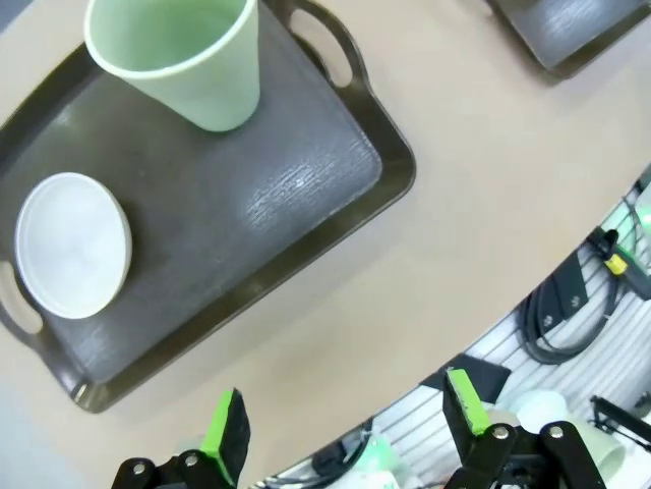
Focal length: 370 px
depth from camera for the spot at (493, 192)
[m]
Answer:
It's 0.352 metres away.
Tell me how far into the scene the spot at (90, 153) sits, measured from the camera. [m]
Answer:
Estimated at 0.272 metres.
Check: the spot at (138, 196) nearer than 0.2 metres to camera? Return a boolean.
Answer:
false
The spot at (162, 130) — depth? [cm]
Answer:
Roughly 28.2 centimetres from the viewpoint.
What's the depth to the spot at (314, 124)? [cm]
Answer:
Roughly 30.7 centimetres from the viewpoint.
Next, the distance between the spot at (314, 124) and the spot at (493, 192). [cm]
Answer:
I get 19.6 centimetres.
